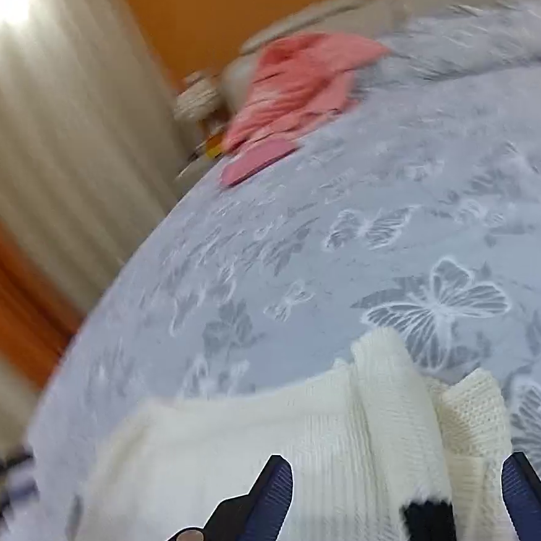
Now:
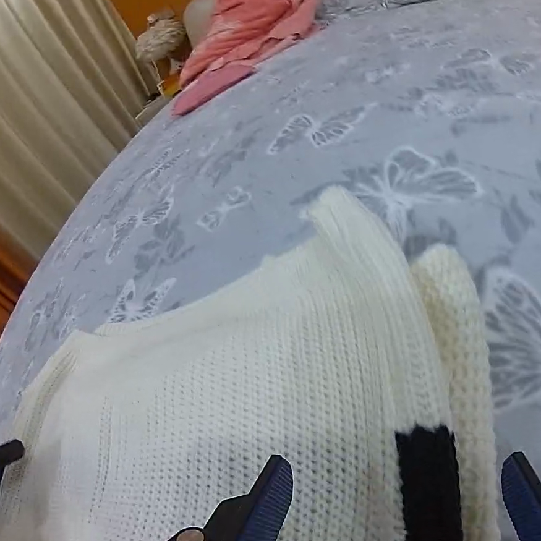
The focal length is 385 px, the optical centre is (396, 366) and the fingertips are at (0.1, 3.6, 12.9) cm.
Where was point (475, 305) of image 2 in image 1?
[503, 414]
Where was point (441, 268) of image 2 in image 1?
[478, 386]
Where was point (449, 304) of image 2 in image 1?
[484, 414]
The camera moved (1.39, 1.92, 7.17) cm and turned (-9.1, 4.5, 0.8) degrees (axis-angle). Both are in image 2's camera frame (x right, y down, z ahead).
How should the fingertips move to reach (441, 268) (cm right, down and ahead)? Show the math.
Match in image 1: (478, 386)
Lens distortion: small
Corrected for the turn = (478, 386) rotated by (9.1, -4.5, -0.8) degrees = (447, 324)
Parallax in y = 324 - 268 = 56 px
Pixels from centre = 324 - 366 = -42 px
Depth = (focal length * move down - pixels from centre * move ahead) / parallax = (385 * 1.92 - (-42) * 7.17) / 56 = (739.2 - (-301.14)) / 56 = 1040.34 / 56 = 18.6 cm
Right of the camera: about 2.2 cm
Down from the camera: about -4.9 cm
Offset = (right, down, depth) - fingertips = (2.2, -4.9, 18.6) - (0.1, 3.6, 12.9) = (2.1, -8.5, 5.7) cm
Between the fingers? no
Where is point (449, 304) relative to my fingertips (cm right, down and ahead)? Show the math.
Match in image 1: (484, 414)
Lens distortion: small
Corrected for the turn = (484, 414) rotated by (9.1, -4.5, -0.8) degrees = (452, 351)
Parallax in y = 351 - 304 = 47 px
Pixels from centre = 351 - 366 = -15 px
Depth = (focal length * move down - pixels from centre * move ahead) / parallax = (385 * 1.92 - (-15) * 7.17) / 47 = (739.2 - (-107.55)) / 47 = 846.75 / 47 = 18.0 cm
Right of the camera = (x - centre x) * depth / focal length = (449 - 396) * 18.0 / 385 = 2.5 cm
Down from the camera = (y - centre y) * depth / focal length = (304 - 366) * 18.0 / 385 = -2.9 cm
Offset = (right, down, depth) - fingertips = (2.5, -2.9, 18.0) - (0.1, 3.6, 12.9) = (2.4, -6.5, 5.1) cm
Between the fingers? no
